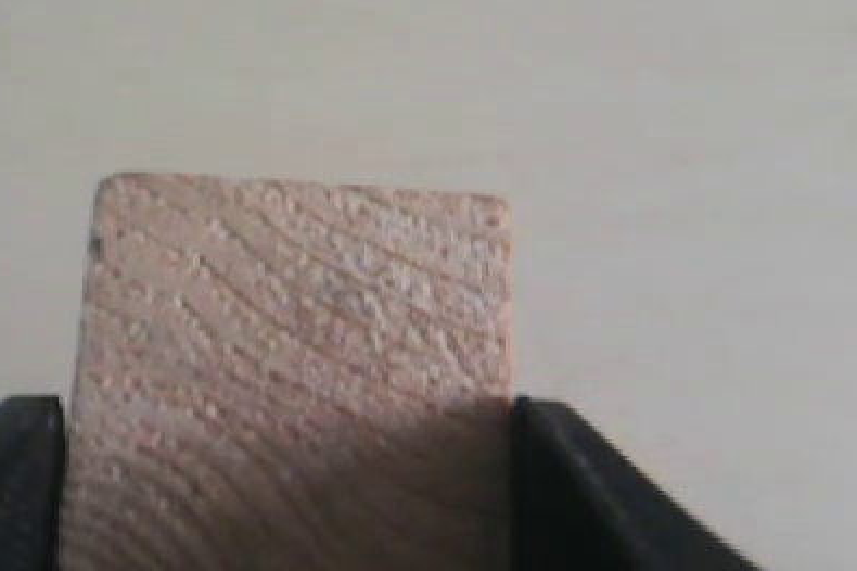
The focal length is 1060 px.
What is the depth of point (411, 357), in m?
0.112
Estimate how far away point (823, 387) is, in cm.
45.4
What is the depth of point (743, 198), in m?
0.481
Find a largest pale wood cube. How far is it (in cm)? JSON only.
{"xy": [285, 448], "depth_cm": 10.8}
